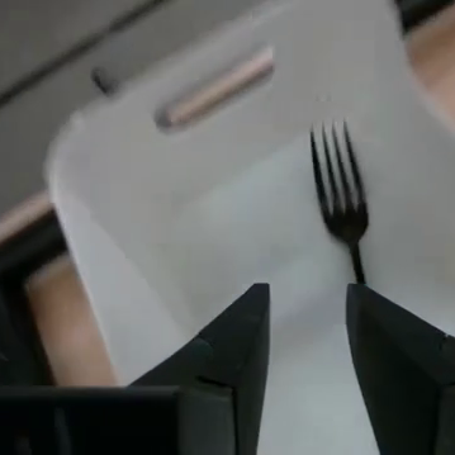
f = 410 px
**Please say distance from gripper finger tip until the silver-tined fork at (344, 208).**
about 102 millimeters

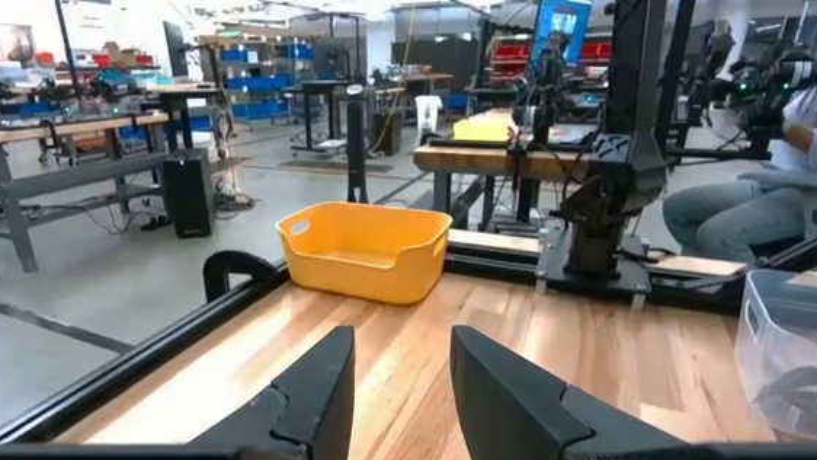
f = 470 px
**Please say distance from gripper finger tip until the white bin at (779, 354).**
about 372 millimeters

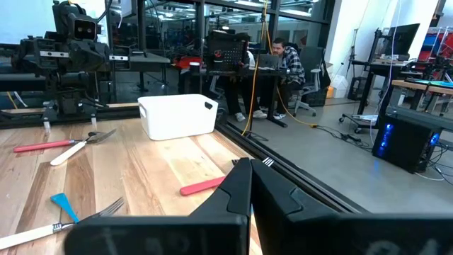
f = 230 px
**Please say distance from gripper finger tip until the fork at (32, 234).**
about 322 millimeters

